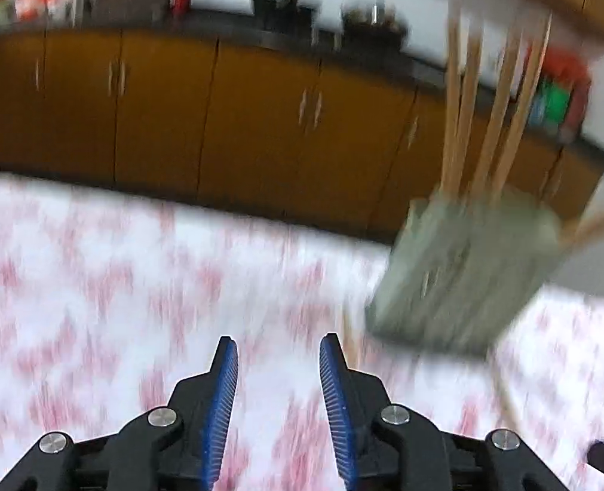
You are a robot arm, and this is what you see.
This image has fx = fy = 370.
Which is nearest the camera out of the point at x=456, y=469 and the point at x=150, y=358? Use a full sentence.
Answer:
The point at x=456, y=469 and the point at x=150, y=358 differ in depth, and the closer of them is the point at x=456, y=469.
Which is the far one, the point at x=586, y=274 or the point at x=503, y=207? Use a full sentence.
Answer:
Between the point at x=586, y=274 and the point at x=503, y=207, the greater distance from the camera belongs to the point at x=586, y=274.
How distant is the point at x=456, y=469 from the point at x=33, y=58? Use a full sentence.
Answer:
From the point at x=33, y=58 to the point at x=456, y=469 it is 174.2 centimeters.
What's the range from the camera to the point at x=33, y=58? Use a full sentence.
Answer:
In this image, the depth of the point at x=33, y=58 is roughly 108.6 centimeters.
